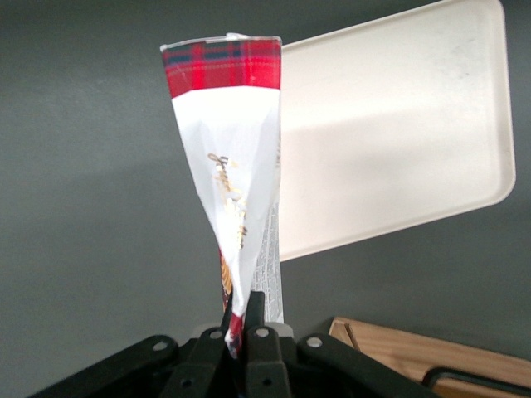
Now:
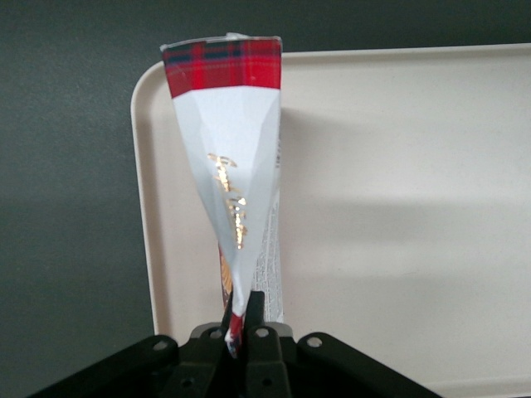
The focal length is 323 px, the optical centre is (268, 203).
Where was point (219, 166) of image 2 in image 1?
moved
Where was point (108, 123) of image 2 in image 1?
hidden
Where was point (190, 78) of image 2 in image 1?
moved
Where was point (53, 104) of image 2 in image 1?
[153, 105]
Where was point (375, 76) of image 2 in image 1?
[328, 48]
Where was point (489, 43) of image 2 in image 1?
[393, 11]
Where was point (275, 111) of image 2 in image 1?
moved
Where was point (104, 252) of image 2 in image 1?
hidden
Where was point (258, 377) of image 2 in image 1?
on the gripper
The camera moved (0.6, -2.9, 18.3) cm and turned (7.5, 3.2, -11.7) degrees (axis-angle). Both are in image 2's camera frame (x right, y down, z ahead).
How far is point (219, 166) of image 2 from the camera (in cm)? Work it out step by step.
In image 1: it moved, so can't triangulate
Depth by eye ~ 11.6 cm
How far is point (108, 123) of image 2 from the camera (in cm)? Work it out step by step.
In image 1: hidden, so can't triangulate
Depth by eye ~ 22.5 cm
